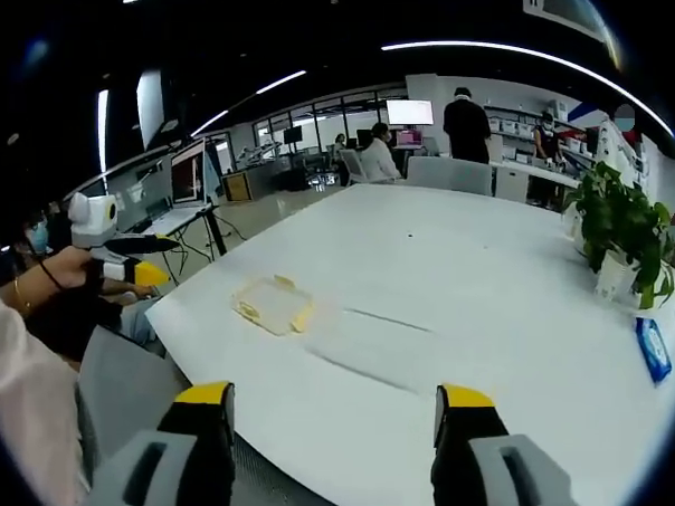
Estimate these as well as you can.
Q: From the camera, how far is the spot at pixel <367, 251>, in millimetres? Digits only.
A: 575
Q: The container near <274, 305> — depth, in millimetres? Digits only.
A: 433
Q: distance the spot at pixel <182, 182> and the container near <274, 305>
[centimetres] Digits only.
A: 69.9
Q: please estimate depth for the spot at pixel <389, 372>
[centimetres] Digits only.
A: 27.7
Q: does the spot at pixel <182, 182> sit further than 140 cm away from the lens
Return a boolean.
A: false
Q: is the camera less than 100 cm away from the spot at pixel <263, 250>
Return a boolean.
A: true
